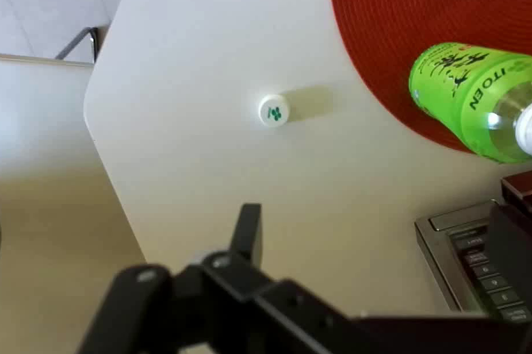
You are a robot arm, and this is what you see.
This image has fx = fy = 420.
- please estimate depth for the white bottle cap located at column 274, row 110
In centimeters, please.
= 40.1
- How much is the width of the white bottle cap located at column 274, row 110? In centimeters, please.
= 3.0
